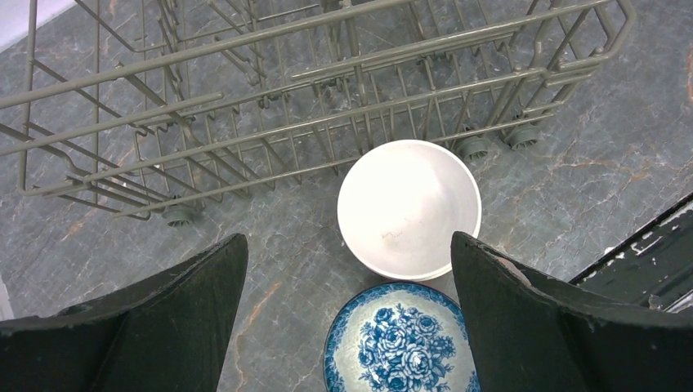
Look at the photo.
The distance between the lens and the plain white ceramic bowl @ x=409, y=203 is 31.7 cm.
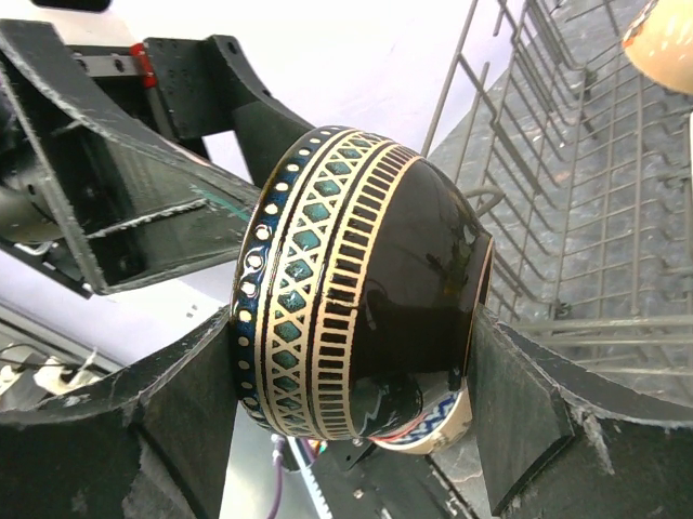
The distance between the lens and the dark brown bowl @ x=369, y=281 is 11.7 cm.
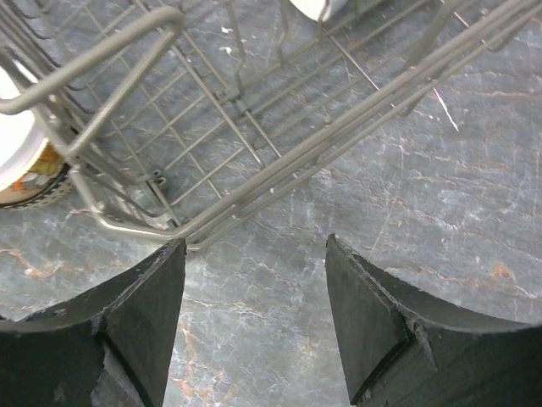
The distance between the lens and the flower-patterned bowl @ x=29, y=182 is 26.1 cm.
